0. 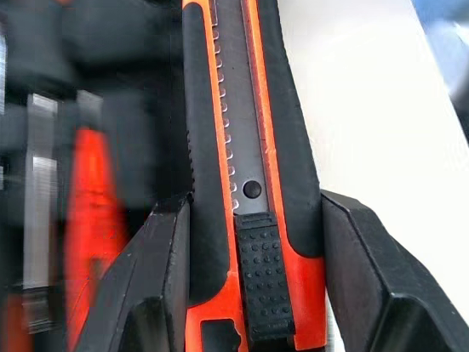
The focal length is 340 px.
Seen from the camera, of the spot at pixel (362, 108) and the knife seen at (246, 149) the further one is the spot at pixel (362, 108).
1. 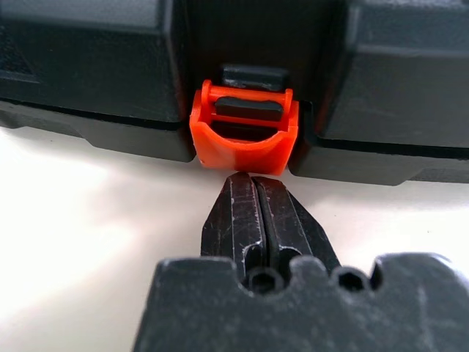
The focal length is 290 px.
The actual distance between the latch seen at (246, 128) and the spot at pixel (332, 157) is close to 24 mm.
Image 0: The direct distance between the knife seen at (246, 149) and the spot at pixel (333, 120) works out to 77 mm.
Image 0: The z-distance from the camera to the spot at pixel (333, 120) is 161 mm.
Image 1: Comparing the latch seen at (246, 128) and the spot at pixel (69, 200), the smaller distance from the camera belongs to the latch seen at (246, 128).
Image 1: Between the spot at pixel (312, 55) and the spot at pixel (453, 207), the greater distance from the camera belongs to the spot at pixel (453, 207).
